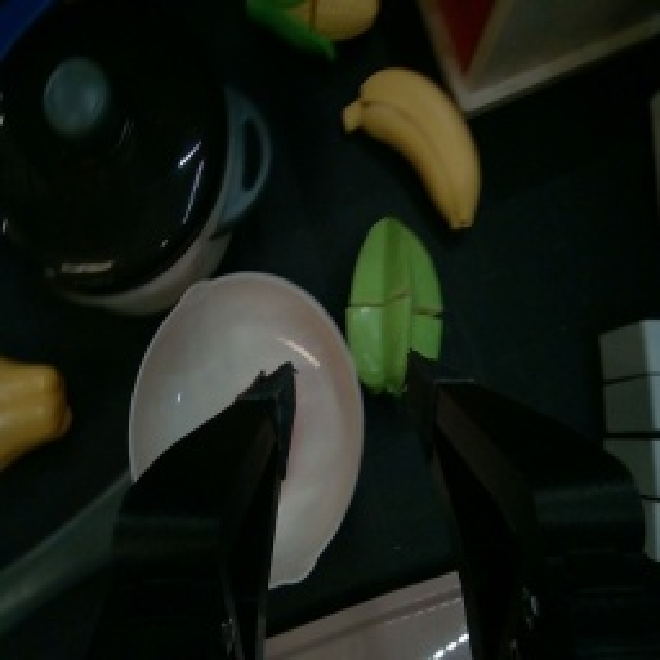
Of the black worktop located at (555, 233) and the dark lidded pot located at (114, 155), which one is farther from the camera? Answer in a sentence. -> It's the black worktop.
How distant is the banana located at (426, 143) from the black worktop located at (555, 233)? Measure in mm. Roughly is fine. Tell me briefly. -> About 95 mm.
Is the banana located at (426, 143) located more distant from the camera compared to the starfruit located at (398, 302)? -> Yes.
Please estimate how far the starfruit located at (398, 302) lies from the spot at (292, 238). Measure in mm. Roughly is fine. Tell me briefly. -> Straight line: 82 mm.
